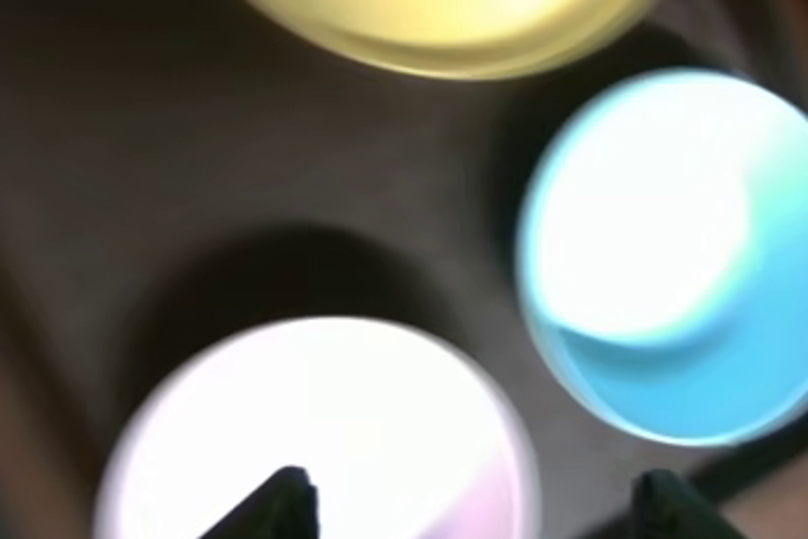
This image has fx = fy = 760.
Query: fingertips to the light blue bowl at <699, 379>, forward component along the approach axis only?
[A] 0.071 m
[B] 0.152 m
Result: B
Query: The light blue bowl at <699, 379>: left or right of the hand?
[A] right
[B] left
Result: A
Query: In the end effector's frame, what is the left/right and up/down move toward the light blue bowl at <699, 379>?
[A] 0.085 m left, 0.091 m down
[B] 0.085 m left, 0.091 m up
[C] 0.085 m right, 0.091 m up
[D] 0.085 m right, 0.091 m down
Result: D
